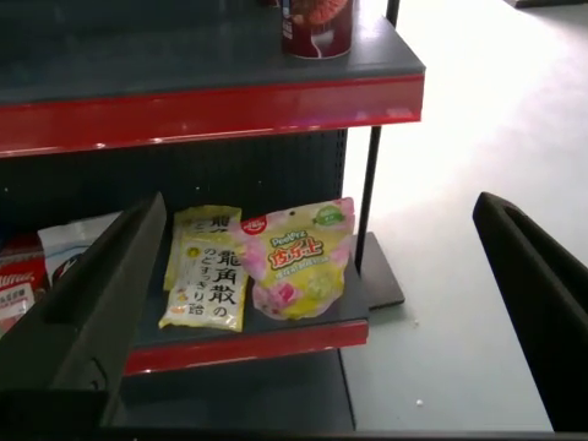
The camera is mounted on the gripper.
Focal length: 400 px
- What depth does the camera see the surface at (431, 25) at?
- 2479 millimeters.
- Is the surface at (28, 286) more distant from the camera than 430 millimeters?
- Yes.
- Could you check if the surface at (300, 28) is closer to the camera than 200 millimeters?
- No.
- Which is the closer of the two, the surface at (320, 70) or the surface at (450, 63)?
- The surface at (320, 70).
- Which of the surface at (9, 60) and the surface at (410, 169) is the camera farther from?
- The surface at (410, 169).
